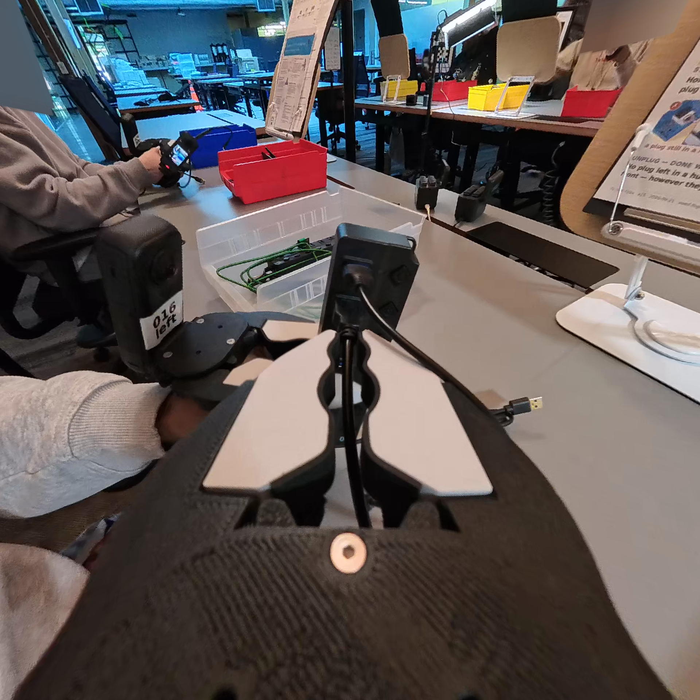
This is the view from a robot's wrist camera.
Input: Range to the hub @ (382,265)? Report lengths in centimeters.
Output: 15.1 cm or so.
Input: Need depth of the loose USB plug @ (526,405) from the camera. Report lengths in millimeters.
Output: I'd estimate 285 mm.
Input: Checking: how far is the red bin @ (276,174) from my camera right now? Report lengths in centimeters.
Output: About 83.1 cm from the camera.
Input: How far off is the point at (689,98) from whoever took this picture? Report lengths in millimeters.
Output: Around 258 mm.
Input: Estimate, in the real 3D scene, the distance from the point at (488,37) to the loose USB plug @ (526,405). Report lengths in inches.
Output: About 134.9 in.
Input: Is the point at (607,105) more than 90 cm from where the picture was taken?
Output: yes
